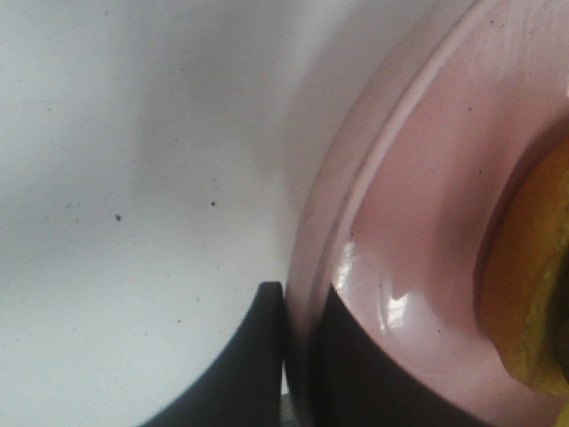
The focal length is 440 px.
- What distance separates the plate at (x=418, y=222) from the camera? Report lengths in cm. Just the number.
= 12.9
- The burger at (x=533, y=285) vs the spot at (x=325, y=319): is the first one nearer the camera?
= no
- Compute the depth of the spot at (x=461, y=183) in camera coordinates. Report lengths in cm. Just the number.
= 13.1
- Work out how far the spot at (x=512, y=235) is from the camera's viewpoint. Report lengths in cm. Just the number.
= 13.8
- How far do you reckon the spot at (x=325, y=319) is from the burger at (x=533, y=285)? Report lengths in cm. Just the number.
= 7.3
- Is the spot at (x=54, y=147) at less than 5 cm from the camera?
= no
